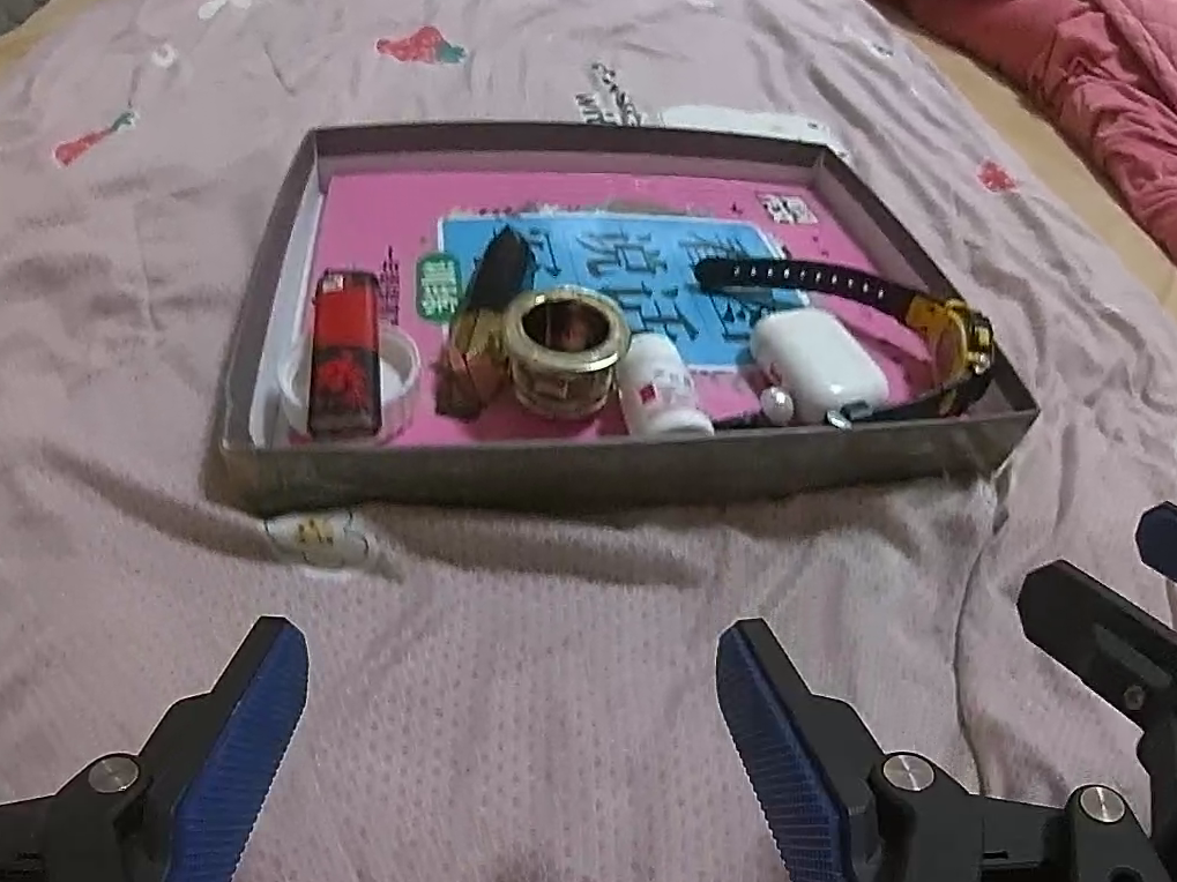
**Question:** What width must the gripper clear to close on the small white bottle?
**Answer:** Around 0.025 meters.

**Question:** How far away does the white earbud case sit from the point where this was shot?
**Answer:** Around 0.248 meters.

**Question:** Give the 3D distance separating the white earbud case seen at (820, 364) and the shallow grey box seen at (612, 468).
**Answer:** Around 0.098 meters.

**Question:** Distance from camera: which is greater, the small white bottle or the black-yellow watch?
**Answer:** The black-yellow watch.

**Question:** distance from camera to the shallow grey box?
**Answer:** Around 0.214 meters.

**Question:** Work out how far the red lighter is from the camera's viewpoint.
**Answer:** Around 0.225 meters.

